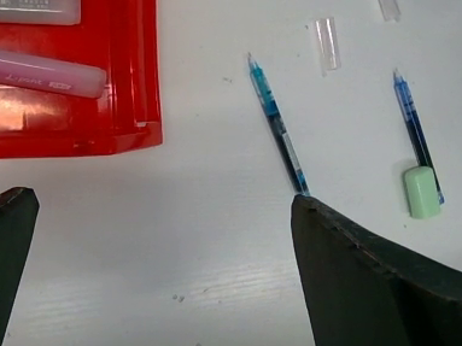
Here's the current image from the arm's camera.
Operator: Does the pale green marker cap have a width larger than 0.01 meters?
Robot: yes
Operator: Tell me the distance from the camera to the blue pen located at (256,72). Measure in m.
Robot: 0.346 meters
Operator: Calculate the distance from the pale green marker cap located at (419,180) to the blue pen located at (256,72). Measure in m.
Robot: 0.164 meters
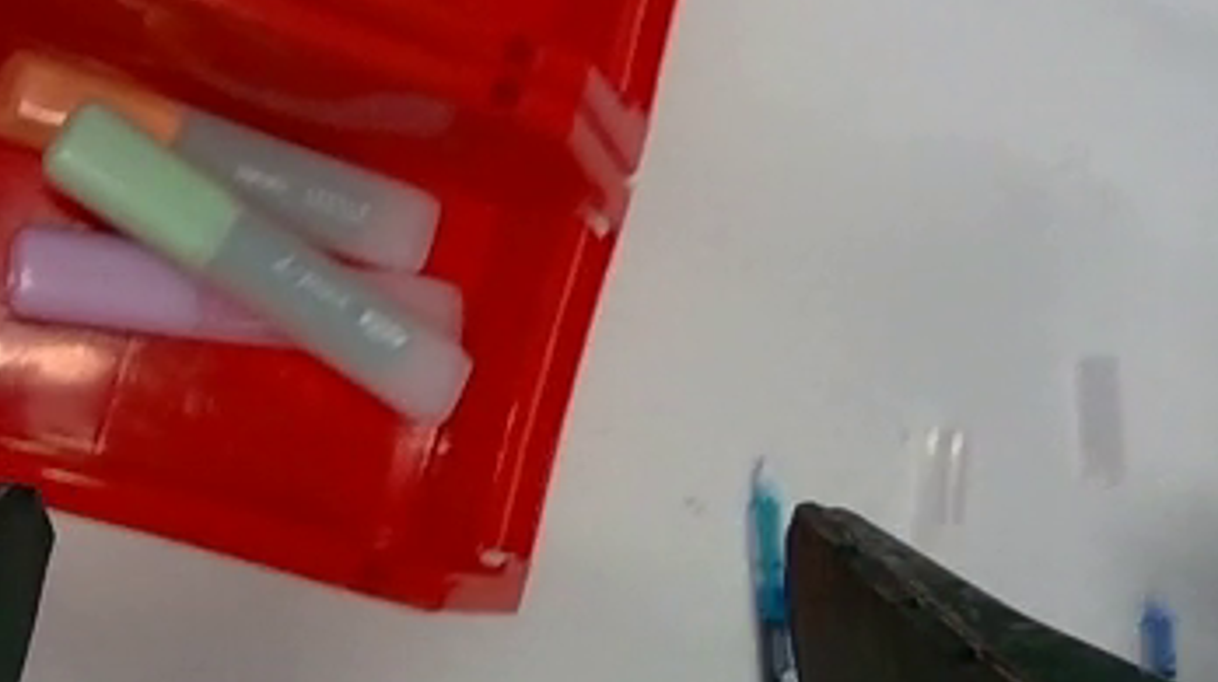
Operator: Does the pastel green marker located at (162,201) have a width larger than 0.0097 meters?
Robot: yes
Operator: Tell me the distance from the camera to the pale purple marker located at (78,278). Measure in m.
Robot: 0.332 meters
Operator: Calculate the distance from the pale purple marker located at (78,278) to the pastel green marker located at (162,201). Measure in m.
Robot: 0.029 meters
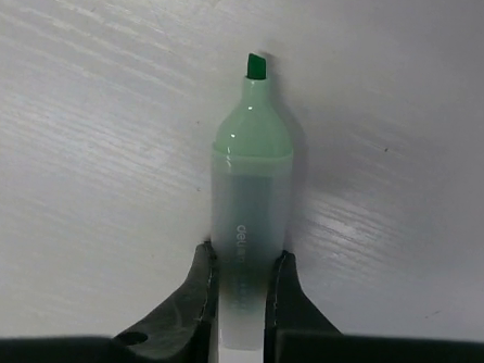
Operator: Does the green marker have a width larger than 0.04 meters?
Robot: no
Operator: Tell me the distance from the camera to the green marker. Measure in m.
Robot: 0.117 meters
